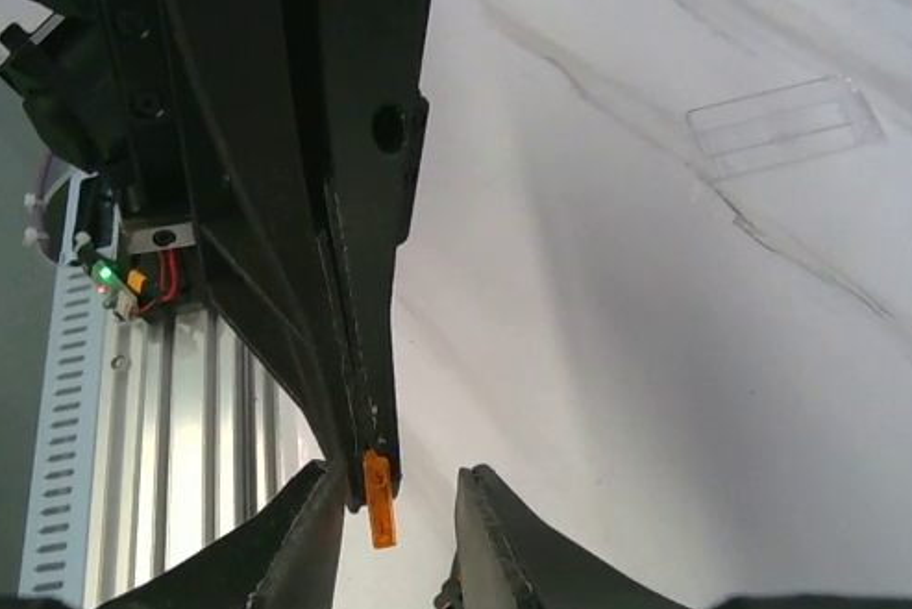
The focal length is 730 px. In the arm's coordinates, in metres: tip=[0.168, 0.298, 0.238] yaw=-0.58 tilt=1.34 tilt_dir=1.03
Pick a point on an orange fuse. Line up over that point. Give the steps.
Orange fuse: pixel (380, 502)
Where the gripper would land: (396, 496)
Error right in the image ≈ -0.004 m
Error up in the image ≈ 0.000 m
Image right, in the arm's axes = (cos(yaw), sin(yaw)) = (cos(-0.58), sin(-0.58)) = (0.836, -0.548)
Image up, in the arm's axes = (-sin(yaw), cos(yaw)) = (0.548, 0.836)
Move = error right × image right + error up × image up = -0.004 × (0.836, -0.548) + 0.000 × (0.548, 0.836) = (-0.003, 0.002) m
Target = tip + move = (0.168, 0.298) + (-0.003, 0.002) = (0.165, 0.300) m
Length of the move = √((-0.003)² + 0.002²) = 0.004 m
Lined up before moving (within 0.02 m)? 0.004 < 0.02, so yes
